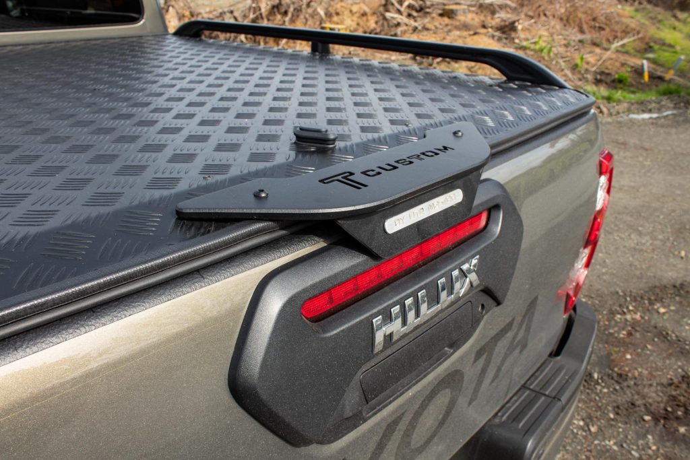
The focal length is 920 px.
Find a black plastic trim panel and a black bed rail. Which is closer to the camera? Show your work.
Black plastic trim panel: at (346, 336), depth ~ 94.8 cm
Black bed rail: at (387, 44), depth ~ 180.4 cm
Comparison: 94.8 < 180.4
Closer: black plastic trim panel
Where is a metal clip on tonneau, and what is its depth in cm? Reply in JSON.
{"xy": [364, 190], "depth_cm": 94.8}
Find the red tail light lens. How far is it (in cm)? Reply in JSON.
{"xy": [391, 269], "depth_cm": 100.6}
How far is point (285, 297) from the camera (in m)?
0.895
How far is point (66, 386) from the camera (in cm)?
78.8
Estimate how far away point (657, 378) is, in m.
2.249
